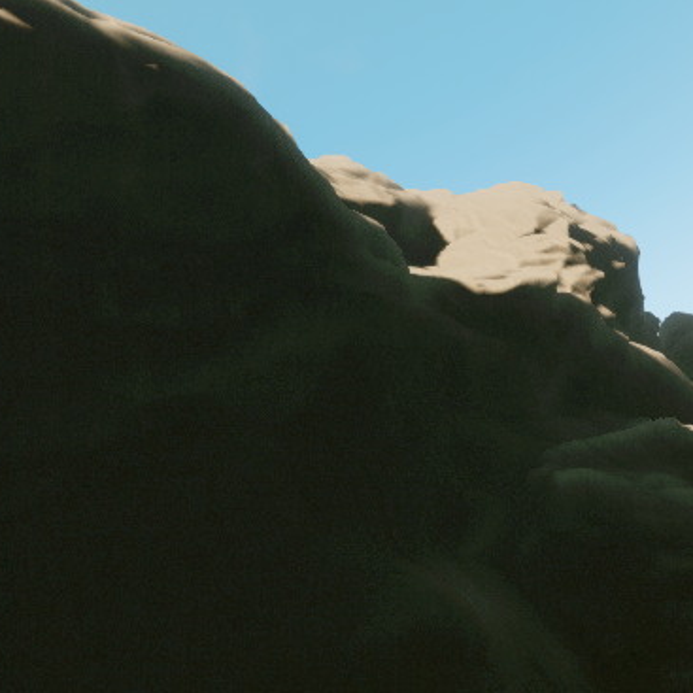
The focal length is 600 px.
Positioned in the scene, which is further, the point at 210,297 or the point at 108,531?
the point at 210,297

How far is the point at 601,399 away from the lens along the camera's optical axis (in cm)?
4225

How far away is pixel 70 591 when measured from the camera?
16023 millimetres

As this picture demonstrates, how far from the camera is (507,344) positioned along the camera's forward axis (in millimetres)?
35772

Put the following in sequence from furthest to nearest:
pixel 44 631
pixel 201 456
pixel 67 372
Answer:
1. pixel 201 456
2. pixel 67 372
3. pixel 44 631

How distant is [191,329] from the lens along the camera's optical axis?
22097 millimetres

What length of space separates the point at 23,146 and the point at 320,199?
13.6m

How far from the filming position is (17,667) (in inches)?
591

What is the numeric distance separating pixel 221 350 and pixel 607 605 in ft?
56.4

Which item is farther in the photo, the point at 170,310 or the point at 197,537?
the point at 170,310

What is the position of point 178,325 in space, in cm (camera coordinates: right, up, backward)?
(-601, 89, -2203)

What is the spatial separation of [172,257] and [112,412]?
6655 millimetres

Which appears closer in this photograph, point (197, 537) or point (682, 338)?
point (197, 537)

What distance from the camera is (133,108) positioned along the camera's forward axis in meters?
25.1

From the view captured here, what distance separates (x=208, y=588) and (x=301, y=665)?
10.5 ft

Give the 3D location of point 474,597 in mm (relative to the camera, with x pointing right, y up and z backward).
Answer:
(4375, -8248, -21823)

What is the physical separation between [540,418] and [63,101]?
28590mm

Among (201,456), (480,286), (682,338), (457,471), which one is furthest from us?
(682,338)

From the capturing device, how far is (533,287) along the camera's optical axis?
40540 mm

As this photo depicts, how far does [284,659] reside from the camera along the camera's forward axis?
17399mm

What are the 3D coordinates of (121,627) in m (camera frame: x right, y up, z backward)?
(-5.42, -6.64, -16.07)

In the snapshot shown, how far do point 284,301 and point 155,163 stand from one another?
7753mm

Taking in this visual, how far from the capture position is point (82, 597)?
52.5 feet
